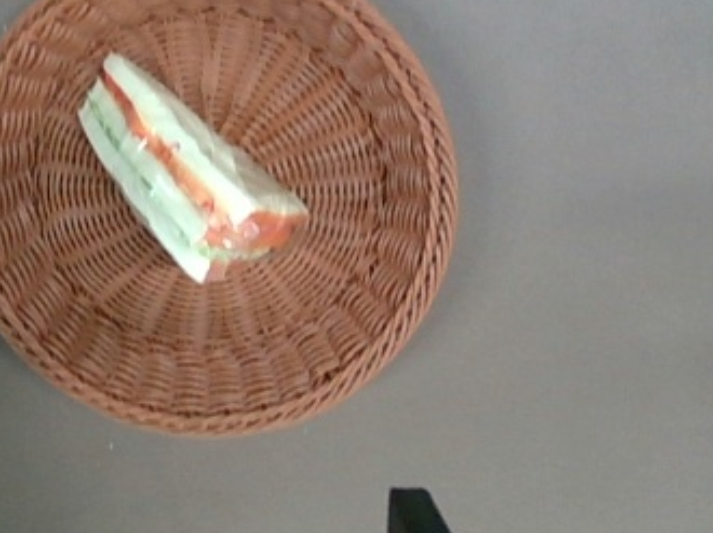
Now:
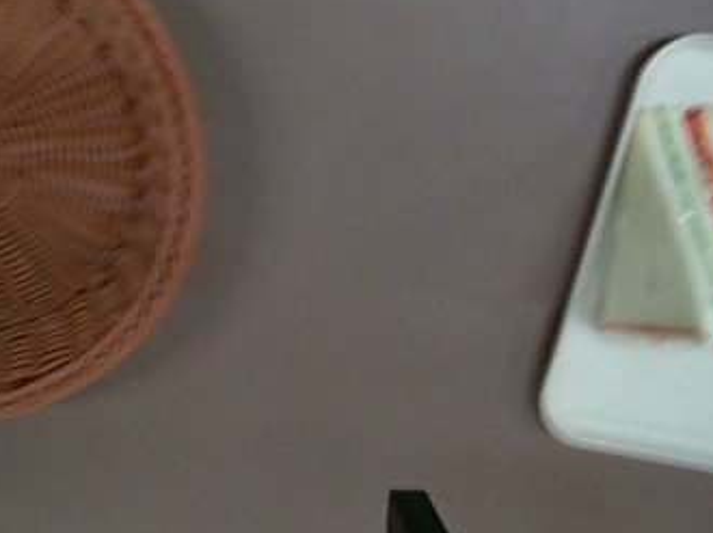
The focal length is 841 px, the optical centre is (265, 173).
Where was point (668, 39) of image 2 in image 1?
out of view
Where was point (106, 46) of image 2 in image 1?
[318, 50]
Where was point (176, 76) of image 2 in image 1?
[399, 56]
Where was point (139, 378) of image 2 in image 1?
[423, 347]
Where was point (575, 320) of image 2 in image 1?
out of view
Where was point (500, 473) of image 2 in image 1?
out of view
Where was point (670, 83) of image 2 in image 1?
out of view
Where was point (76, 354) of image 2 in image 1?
[375, 336]
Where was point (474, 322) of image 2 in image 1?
out of view
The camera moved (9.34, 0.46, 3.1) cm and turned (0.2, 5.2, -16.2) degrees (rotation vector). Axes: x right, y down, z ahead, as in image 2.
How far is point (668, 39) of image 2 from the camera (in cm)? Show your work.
Same point in image 1: out of view, so can't triangulate
Estimated depth ≈ 49.6 cm
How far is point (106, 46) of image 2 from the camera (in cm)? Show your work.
Same point in image 1: (318, 50)
Lens distortion: small
With the camera's turn undone = (318, 50) rotated by (-0.2, -5.2, 16.2) degrees = (274, 62)
Disparity in x = 274 − 106 = 168 px
Pixels from centre = 274 − 265 = 9 px
Depth = (focal length × move right − pixels from centre × move ahead) / disparity = (841 × 9.34 − 9 × 3.1) / 168 = (7854.94 − 27.9) / 168 = 7827.04 / 168 = 46.6 cm
